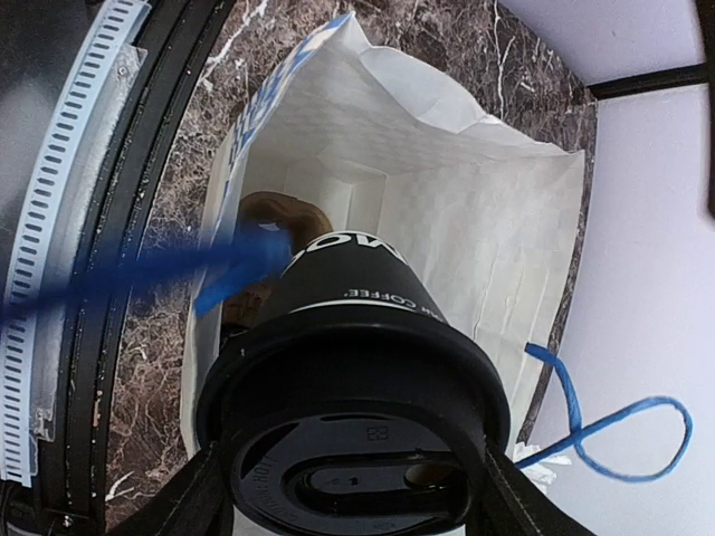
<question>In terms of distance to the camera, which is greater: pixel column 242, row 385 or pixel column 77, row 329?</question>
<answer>pixel column 77, row 329</answer>
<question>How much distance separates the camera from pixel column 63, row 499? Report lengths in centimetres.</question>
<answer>29.2</answer>
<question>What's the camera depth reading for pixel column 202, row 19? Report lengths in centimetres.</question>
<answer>31.7</answer>
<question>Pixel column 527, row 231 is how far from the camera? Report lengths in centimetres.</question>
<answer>19.2</answer>
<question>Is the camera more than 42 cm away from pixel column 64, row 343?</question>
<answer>Nope</answer>
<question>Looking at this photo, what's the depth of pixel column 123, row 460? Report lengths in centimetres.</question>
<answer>32.7</answer>
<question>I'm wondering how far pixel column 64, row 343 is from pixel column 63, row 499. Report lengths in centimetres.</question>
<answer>19.4</answer>
